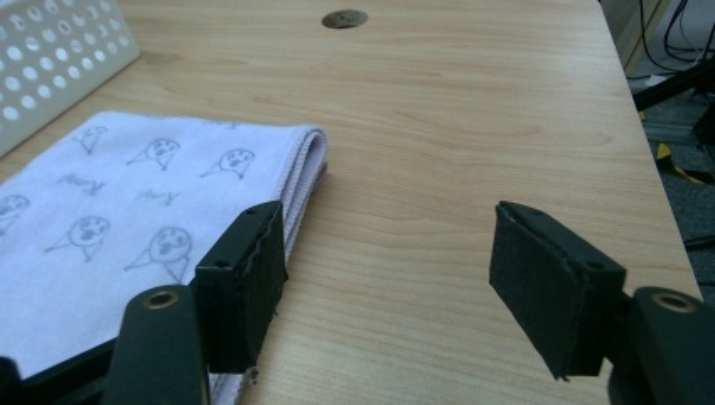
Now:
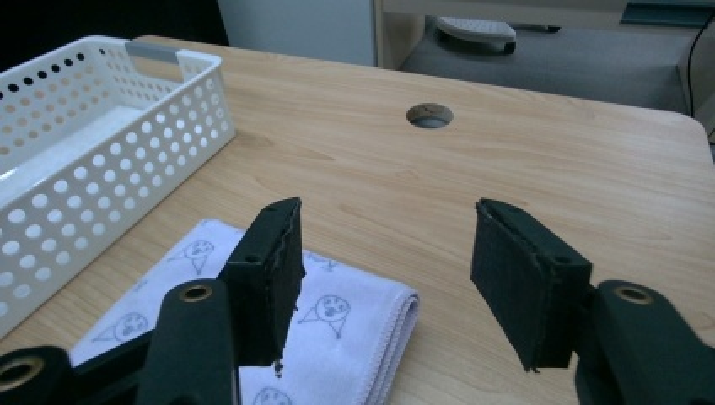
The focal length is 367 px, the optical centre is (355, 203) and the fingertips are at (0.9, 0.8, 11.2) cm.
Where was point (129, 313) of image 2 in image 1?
[8, 195]
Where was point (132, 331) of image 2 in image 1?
[9, 212]
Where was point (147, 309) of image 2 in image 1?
[26, 190]
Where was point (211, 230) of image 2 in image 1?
[105, 118]
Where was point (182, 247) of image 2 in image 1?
[73, 135]
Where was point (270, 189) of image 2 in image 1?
[180, 94]
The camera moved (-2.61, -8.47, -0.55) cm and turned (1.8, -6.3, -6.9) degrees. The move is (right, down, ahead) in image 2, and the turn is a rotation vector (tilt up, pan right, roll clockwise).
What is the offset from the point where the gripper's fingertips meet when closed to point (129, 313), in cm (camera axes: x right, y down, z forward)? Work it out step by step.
Same point in image 1: (8, 195)
Lens distortion: small
Corrected for the turn = (8, 195) rotated by (-1.8, 6.3, 6.9) degrees = (80, 171)
Parallax in y = 171 - 313 = -142 px
Pixels from centre = 171 - 203 = -32 px
Depth = (focal length * move down - pixels from centre * move ahead) / parallax = (367 * (-8.47) - (-32) * (-0.55)) / (-142) = (-3108.49 - 17.6) / (-142) = -3126.09 / (-142) = 22.0 cm
Right of the camera ~ -13.7 cm
Down from the camera ~ 6.6 cm
From the fingertips = (right, down, depth) - fingertips = (-13.7, 6.6, 22.0) - (0.9, 0.8, 11.2) = (-14.6, 5.8, 10.8) cm
Between the fingers? no
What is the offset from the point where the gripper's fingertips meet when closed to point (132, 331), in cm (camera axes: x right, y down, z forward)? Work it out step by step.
Same point in image 1: (9, 212)
Lens distortion: small
Corrected for the turn = (9, 212) rotated by (-1.8, 6.3, 6.9) degrees = (79, 187)
Parallax in y = 187 - 331 = -144 px
Pixels from centre = 187 - 203 = -16 px
Depth = (focal length * move down - pixels from centre * move ahead) / parallax = (367 * (-8.47) - (-16) * (-0.55)) / (-144) = (-3108.49 - 8.8) / (-144) = -3117.29 / (-144) = 21.6 cm
Right of the camera ~ -13.3 cm
Down from the camera ~ 7.7 cm
From the fingertips = (right, down, depth) - fingertips = (-13.3, 7.7, 21.6) - (0.9, 0.8, 11.2) = (-14.2, 6.9, 10.4) cm
Between the fingers? no
